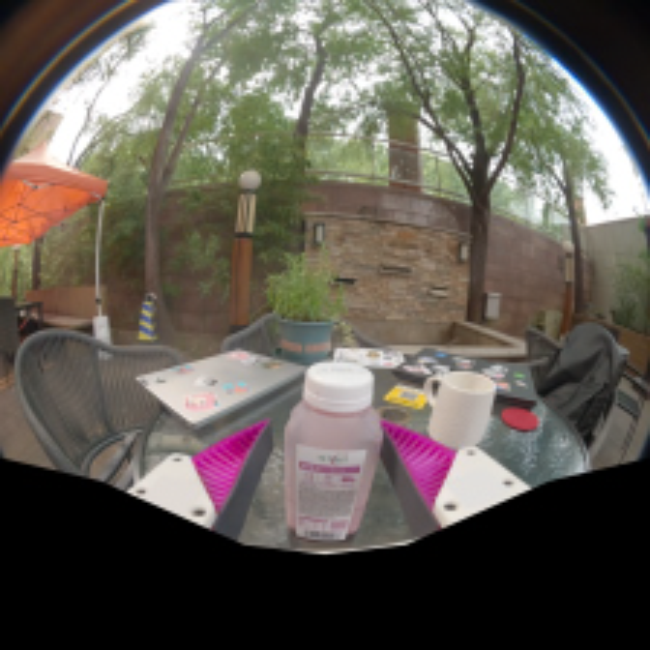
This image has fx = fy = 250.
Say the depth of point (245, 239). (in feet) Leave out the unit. 7.3
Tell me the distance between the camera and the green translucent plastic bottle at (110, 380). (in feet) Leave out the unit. Not in this picture
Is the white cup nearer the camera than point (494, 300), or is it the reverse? white cup
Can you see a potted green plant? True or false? True
